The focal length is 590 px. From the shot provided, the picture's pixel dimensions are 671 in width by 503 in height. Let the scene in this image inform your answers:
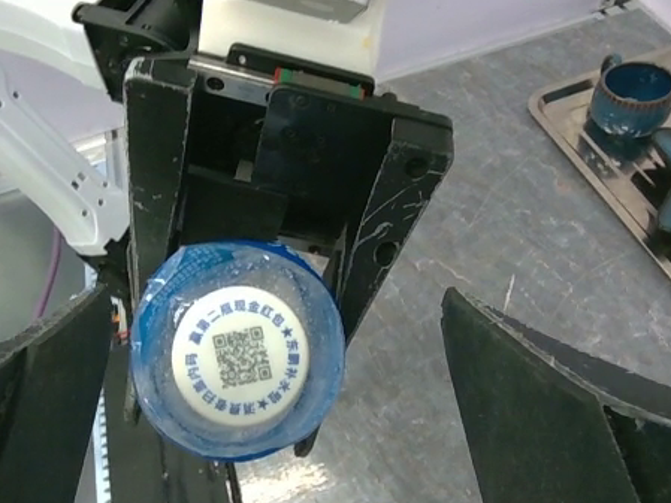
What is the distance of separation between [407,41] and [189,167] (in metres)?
0.74

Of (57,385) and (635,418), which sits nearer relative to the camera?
(635,418)

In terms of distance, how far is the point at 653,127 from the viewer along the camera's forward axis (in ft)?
2.32

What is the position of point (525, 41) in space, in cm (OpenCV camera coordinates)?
(27.3, -30.5, 85.3)

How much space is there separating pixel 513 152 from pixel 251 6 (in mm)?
615

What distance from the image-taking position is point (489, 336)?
0.395ft

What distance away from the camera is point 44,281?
0.70m

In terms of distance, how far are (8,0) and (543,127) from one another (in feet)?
2.09

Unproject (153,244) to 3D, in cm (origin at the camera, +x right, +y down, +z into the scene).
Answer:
(-6.2, -0.3, 19.6)

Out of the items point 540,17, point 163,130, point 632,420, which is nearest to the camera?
point 632,420

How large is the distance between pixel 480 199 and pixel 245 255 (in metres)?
0.58

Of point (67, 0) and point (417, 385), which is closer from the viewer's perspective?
point (67, 0)

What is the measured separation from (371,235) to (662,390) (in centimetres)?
11.9

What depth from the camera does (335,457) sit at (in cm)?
55.7

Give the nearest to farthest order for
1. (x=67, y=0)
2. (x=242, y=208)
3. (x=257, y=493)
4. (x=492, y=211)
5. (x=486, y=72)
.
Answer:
(x=242, y=208) → (x=67, y=0) → (x=257, y=493) → (x=492, y=211) → (x=486, y=72)

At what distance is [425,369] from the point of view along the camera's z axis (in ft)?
1.96

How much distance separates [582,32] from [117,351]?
763 millimetres

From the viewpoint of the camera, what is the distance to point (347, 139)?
197 mm

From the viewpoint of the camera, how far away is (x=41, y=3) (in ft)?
0.95

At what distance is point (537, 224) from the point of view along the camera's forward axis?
26.69 inches

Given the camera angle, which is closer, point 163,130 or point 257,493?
point 163,130

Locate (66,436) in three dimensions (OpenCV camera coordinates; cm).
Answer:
(-5.4, 3.7, 11.5)

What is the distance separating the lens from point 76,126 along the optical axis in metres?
0.81
